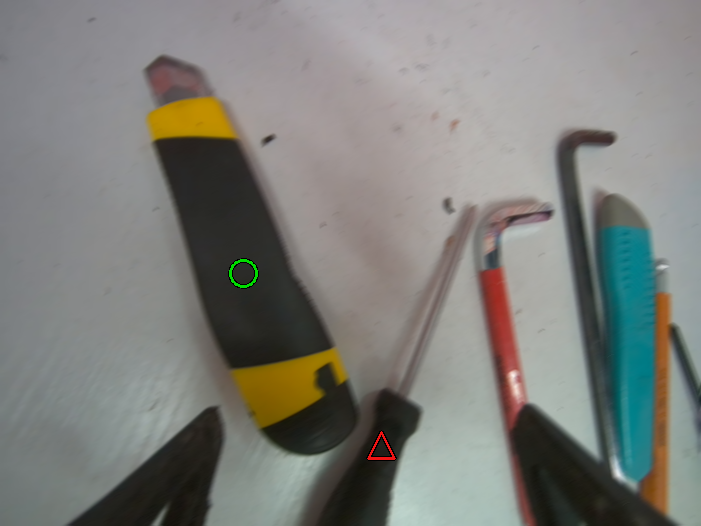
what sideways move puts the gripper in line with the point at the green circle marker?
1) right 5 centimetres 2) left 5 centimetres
2

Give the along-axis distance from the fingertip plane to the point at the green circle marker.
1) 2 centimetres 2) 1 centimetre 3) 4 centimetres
3

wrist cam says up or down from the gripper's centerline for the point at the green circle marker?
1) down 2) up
2

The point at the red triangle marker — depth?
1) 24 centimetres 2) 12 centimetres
2

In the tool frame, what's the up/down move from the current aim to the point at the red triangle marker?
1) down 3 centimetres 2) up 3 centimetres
1

